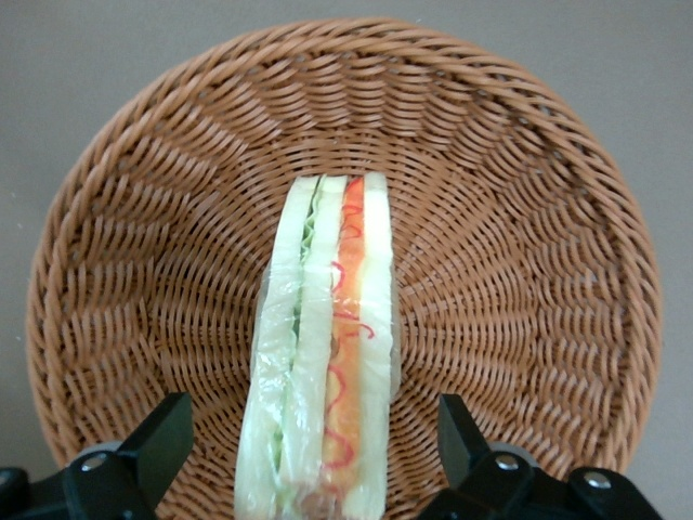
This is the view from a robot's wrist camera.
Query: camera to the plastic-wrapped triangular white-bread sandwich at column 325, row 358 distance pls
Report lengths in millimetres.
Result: approx. 146 millimetres
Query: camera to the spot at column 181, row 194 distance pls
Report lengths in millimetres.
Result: approx. 218 millimetres
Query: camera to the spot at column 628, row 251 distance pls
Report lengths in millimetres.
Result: approx. 191 millimetres
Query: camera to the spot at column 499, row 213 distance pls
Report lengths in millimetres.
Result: approx. 232 millimetres
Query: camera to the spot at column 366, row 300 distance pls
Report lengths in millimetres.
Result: approx. 162 millimetres
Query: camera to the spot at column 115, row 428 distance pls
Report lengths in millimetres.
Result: approx. 212 millimetres
